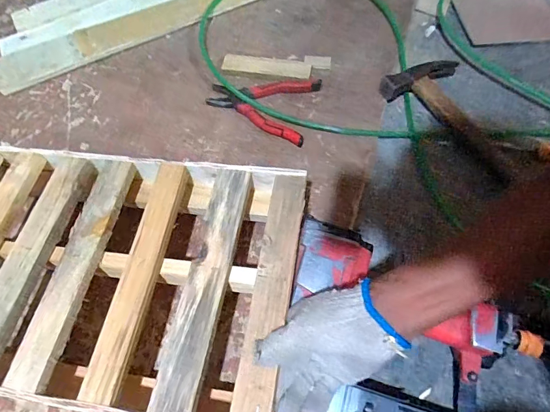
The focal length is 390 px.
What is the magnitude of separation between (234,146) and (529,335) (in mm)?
468

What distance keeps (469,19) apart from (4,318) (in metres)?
0.938

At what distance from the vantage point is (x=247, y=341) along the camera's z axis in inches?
15.10

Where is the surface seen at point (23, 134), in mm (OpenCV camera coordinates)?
(-430, -122, 661)

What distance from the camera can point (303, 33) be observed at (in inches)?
29.57

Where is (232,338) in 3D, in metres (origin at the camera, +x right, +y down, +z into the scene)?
(-0.053, 0.165, 0.484)

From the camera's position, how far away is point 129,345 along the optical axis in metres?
0.399

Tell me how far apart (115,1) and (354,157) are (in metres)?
0.643

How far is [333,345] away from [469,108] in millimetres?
496

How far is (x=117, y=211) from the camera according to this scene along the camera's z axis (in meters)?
0.485

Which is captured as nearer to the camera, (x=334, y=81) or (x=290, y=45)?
(x=334, y=81)

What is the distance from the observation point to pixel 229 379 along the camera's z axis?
0.463m

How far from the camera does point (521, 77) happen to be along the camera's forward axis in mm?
667

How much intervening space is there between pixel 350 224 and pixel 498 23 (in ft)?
1.979

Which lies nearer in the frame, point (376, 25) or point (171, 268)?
point (171, 268)

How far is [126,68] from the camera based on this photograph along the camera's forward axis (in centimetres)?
72.8

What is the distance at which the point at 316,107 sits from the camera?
64.5 cm

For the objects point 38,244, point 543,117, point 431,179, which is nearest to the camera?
point 38,244

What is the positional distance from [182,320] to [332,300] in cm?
16.0

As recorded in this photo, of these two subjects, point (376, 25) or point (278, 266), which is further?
point (376, 25)

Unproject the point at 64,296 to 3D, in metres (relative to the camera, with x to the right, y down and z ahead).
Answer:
(-0.232, 0.100, 0.425)

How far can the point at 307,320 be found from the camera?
0.355m

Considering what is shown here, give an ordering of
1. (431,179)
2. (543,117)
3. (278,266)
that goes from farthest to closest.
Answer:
(543,117) → (431,179) → (278,266)
